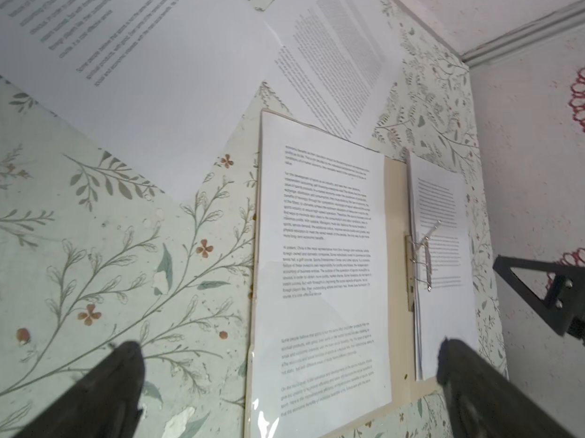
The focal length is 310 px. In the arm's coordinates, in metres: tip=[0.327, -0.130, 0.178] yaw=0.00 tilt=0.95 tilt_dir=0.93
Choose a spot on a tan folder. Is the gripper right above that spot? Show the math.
Tan folder: at (408, 390)
Going straight down, the gripper lands at: (136, 303)
Error right in the picture ≈ 0.347 m
Error up in the picture ≈ -0.131 m
Picture right, in the arm's axes = (cos(yaw), sin(yaw)) = (cos(0.00), sin(0.00)) = (1.000, 0.000)
Picture up, in the arm's axes = (-sin(yaw), cos(yaw)) = (0.000, 1.000)
Move = error right × picture right + error up × picture up = 0.347 × (1.000, 0.000) + (-0.131) × (0.000, 1.000) = (0.347, -0.131) m
Target = tip + move = (0.327, -0.130) + (0.347, -0.131) = (0.674, -0.261) m
Length of the move = √(0.347² + (-0.131)²) = 0.371 m
Lined up (within 0.02 m)? 0.371 ≥ 0.02, so no
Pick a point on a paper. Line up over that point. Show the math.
Paper: at (321, 378)
Going straight down, the gripper lands at: (136, 303)
Error right in the picture ≈ 0.183 m
Error up in the picture ≈ -0.083 m
Picture right, in the arm's axes = (cos(yaw), sin(yaw)) = (cos(0.00), sin(0.00)) = (1.000, 0.000)
Picture up, in the arm's axes = (-sin(yaw), cos(yaw)) = (0.000, 1.000)
Move = error right × picture right + error up × picture up = 0.183 × (1.000, 0.000) + (-0.083) × (0.000, 1.000) = (0.183, -0.083) m
Target = tip + move = (0.327, -0.130) + (0.183, -0.083) = (0.510, -0.213) m
Length of the move = √(0.183² + (-0.083)²) = 0.201 m
Lined up to begin with (within 0.02 m)? 0.201 ≥ 0.02, so no
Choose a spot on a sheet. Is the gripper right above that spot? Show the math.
Sheet: at (333, 76)
Going straight down, the gripper lands at: (136, 303)
Error right in the picture ≈ 0.213 m
Error up in the picture ≈ 0.248 m
Picture right, in the arm's axes = (cos(yaw), sin(yaw)) = (cos(0.00), sin(0.00)) = (1.000, 0.000)
Picture up, in the arm's axes = (-sin(yaw), cos(yaw)) = (0.000, 1.000)
Move = error right × picture right + error up × picture up = 0.213 × (1.000, 0.000) + 0.248 × (0.000, 1.000) = (0.213, 0.248) m
Target = tip + move = (0.327, -0.130) + (0.213, 0.248) = (0.540, 0.118) m
Length of the move = √(0.213² + 0.248²) = 0.327 m
Lined up (within 0.02 m)? 0.327 ≥ 0.02, so no
